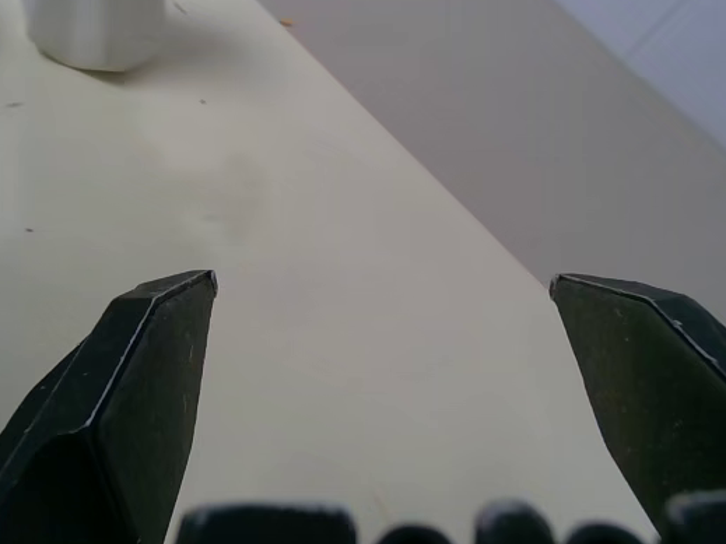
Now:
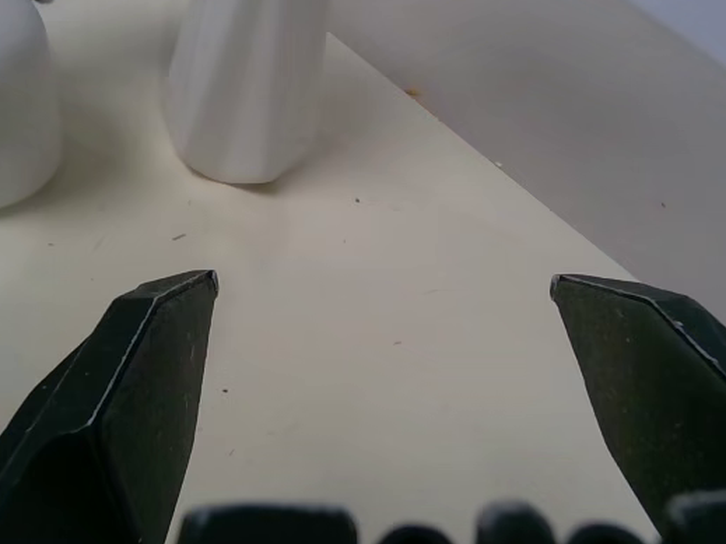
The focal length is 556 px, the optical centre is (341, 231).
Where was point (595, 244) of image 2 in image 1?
[433, 171]
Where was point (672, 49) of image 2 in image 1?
[568, 28]
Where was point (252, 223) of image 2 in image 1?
[92, 104]
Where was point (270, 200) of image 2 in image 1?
[119, 90]
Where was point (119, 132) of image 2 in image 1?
out of view
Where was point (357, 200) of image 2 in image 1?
[203, 101]
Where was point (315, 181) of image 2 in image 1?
[165, 79]
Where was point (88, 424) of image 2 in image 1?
on the gripper
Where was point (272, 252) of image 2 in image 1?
[105, 130]
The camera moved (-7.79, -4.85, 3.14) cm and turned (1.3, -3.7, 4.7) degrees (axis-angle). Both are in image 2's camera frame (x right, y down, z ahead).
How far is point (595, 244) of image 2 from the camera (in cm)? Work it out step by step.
Match in image 1: (433, 171)
Lens distortion: small
Without the rotation = (433, 171) rotated by (-1.3, 3.7, -4.7) degrees = (465, 174)
Disparity in x = 465 - 595 = -130 px
Pixels from centre = 465 - 341 = 124 px
Depth = (focal length · move right - pixels from centre · move ahead) / disparity = (556 · (-7.79) - 124 · 3.14) / (-130) = (-4331.24 - 389.36) / (-130) = -4720.6 / (-130) = 36.3 cm
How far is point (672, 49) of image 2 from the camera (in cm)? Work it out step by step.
Match in image 1: (568, 28)
Lens distortion: small
Without the rotation = (568, 28) rotated by (-1.3, 3.7, -4.7) degrees = (591, 17)
Disparity in x = 591 - 672 = -81 px
Pixels from centre = 591 - 341 = 250 px
Depth = (focal length · move right - pixels from centre · move ahead) / disparity = (556 · (-7.79) - 250 · 3.14) / (-81) = (-4331.24 - 785) / (-81) = -5116.24 / (-81) = 63.2 cm
